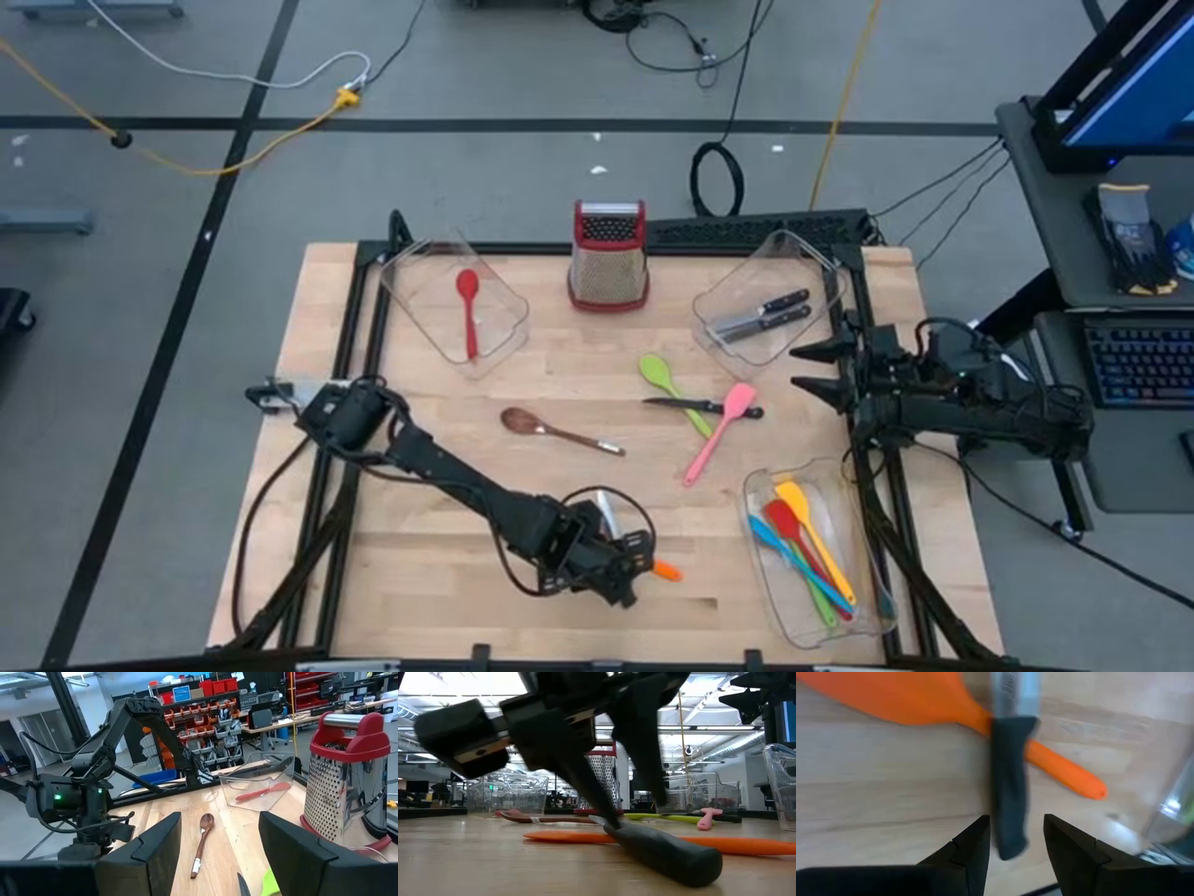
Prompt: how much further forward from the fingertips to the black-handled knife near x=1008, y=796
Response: 1.2 cm

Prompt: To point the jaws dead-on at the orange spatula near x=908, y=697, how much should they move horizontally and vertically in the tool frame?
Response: 4.3 cm left and 6.1 cm up

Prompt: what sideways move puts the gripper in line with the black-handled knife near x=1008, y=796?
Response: 0.3 cm left

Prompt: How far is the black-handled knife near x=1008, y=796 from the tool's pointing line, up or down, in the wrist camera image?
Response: 0.9 cm up

